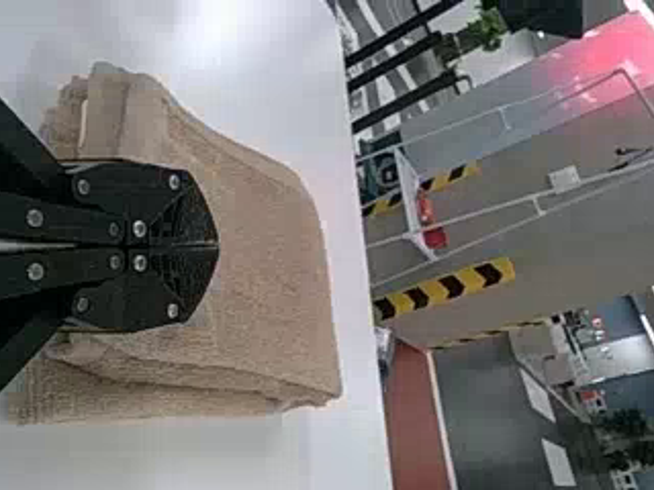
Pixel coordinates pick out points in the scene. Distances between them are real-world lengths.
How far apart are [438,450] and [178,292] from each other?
279.2 cm

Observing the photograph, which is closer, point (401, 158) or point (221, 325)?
point (221, 325)

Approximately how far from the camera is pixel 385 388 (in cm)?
224.0

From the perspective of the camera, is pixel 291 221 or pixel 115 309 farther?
pixel 291 221

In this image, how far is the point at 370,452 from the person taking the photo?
405 mm

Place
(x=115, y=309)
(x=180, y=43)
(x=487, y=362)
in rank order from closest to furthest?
(x=115, y=309) → (x=180, y=43) → (x=487, y=362)

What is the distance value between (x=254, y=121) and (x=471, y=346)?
4.180m

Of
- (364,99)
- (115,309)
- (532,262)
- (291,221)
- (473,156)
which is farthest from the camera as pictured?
(364,99)

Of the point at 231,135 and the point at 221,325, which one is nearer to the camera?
the point at 221,325

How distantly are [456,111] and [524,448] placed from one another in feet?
12.669

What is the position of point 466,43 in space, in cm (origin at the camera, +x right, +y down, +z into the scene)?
(259.2, -372.6, 795.2)

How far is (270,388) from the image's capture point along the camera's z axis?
0.892 ft

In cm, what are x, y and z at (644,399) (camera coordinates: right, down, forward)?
(864.9, 421.1, 1127.7)

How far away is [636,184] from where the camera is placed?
1832 mm

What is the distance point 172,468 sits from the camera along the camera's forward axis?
0.810ft

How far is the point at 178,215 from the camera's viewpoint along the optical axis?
0.643 ft

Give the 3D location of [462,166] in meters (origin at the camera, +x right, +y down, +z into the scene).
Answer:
(0.763, -0.441, 2.424)

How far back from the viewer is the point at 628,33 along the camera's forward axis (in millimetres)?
2249

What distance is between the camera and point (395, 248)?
2.436 metres

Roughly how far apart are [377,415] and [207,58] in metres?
0.384

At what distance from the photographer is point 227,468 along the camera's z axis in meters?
0.275

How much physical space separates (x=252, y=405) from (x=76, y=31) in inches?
10.91

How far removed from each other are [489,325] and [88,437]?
8.685 ft
